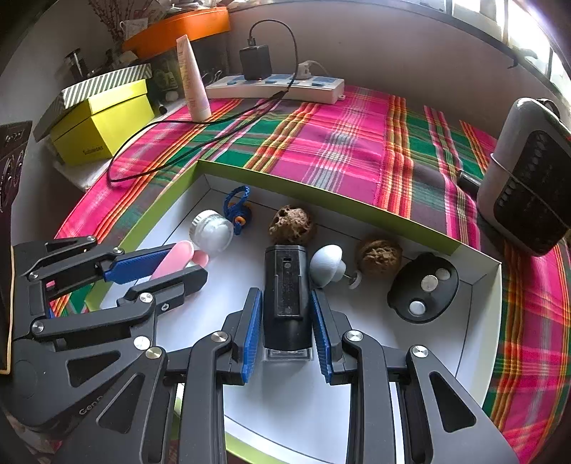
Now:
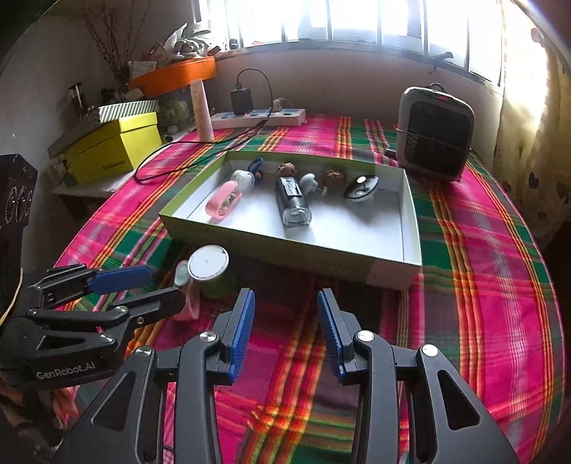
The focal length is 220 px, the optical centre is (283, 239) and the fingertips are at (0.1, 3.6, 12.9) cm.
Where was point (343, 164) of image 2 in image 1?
[397, 226]
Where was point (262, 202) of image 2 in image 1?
[242, 280]
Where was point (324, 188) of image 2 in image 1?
[357, 277]
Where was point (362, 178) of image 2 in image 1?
[430, 278]
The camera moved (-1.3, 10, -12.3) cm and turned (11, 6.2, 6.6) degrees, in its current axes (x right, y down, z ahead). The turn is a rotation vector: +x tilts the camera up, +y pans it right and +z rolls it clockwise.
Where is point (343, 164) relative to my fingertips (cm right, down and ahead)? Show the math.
Same point in image 1: (397, 226)
Lens distortion: large, but it mostly cancels out here
With the camera's turn undone = (397, 226) rotated by (-11, -6.2, -6.6) degrees = (369, 257)
Disparity in y = 257 - 164 = 93 px
Pixels from centre = 257 - 239 = 18 px
Depth = (focal length × move down - pixels from centre × move ahead) / disparity = (220 × 10 - 18 × (-12.3)) / 93 = (2200 - (-221.4)) / 93 = 2421.4 / 93 = 26.0 cm
Right of the camera ≈ 7.6 cm
Down from the camera ≈ -9.5 cm
From the fingertips = (right, down, depth) - fingertips = (7.6, -9.5, 26.0) - (0.1, 3.6, 12.9) = (7.5, -13.1, 13.1) cm
Would the fingertips close on that exact spot? no
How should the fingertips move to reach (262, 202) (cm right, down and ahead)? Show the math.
Same point in image 1: (242, 280)
Lens distortion: small
With the camera's turn undone = (242, 280) rotated by (-11, -6.2, -6.6) degrees = (222, 334)
Disparity in y = 334 - 202 = 132 px
Pixels from centre = 334 - 239 = 95 px
Depth = (focal length × move down - pixels from centre × move ahead) / disparity = (220 × 10 - 95 × (-12.3)) / 132 = (2200 - (-1168.5)) / 132 = 3368.5 / 132 = 25.5 cm
Right of the camera = (x - centre x) × depth / focal length = (262 - 283) × 25.5 / 220 = -2.4 cm
Down from the camera = (y - centre y) × depth / focal length = (202 - 239) × 25.5 / 220 = -4.3 cm
From the fingertips = (right, down, depth) - fingertips = (-2.4, -4.3, 25.5) - (0.1, 3.6, 12.9) = (-2.5, -7.9, 12.6) cm
Would the fingertips close on that exact spot? no
